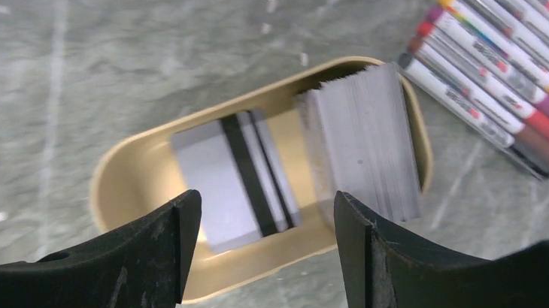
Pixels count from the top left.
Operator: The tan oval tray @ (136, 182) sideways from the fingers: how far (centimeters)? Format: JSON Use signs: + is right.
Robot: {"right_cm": -8.7}
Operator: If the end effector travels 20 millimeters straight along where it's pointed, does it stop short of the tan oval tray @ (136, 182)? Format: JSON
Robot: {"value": true}
